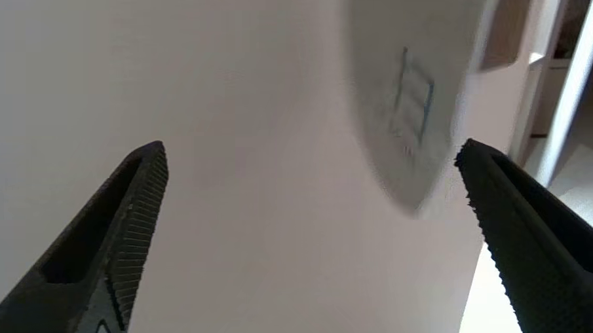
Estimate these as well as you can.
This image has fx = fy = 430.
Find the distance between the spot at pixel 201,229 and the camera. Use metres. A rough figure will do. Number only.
0.26
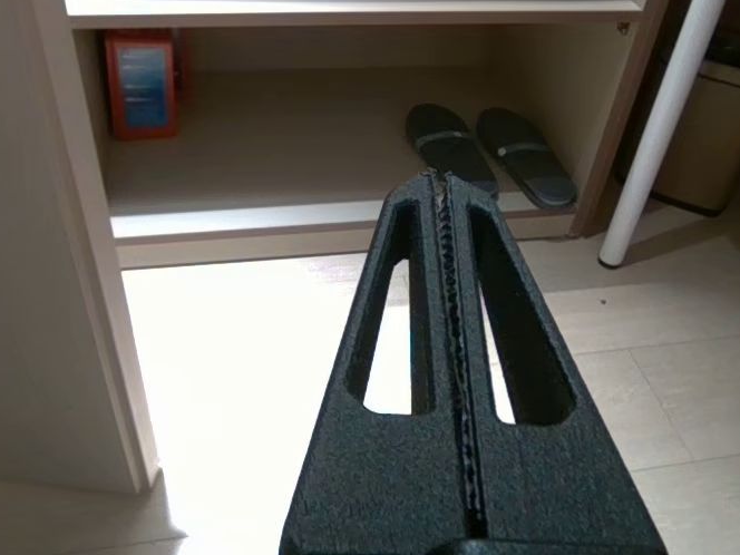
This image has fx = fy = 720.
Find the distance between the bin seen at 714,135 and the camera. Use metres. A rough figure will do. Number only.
1.26
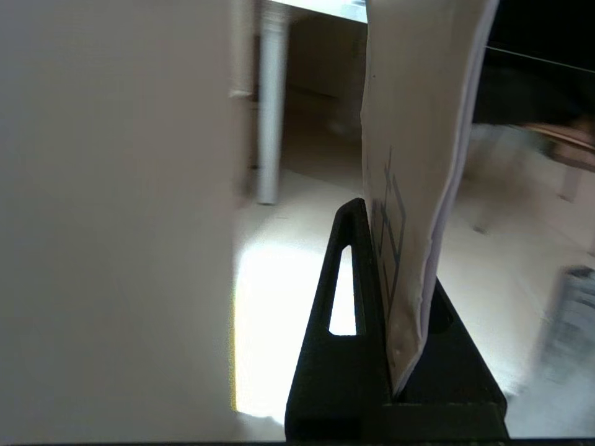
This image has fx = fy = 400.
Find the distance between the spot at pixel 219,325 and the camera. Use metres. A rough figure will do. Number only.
0.63
